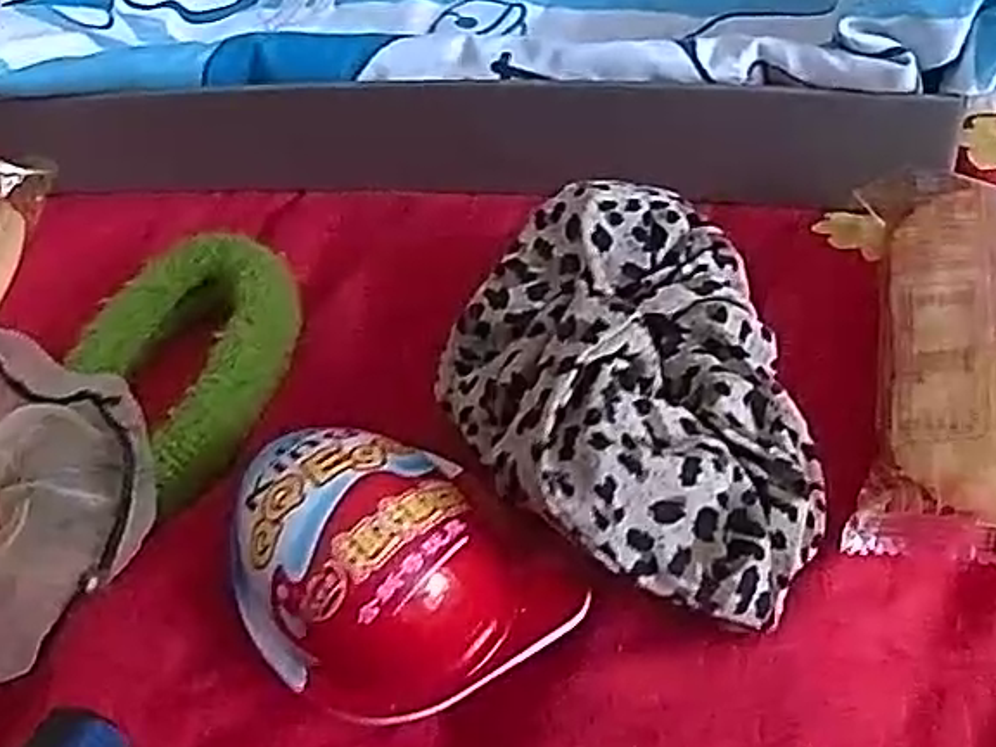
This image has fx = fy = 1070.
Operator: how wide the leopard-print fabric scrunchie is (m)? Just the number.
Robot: 0.083
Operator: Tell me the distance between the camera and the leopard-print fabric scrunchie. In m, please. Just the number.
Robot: 0.180
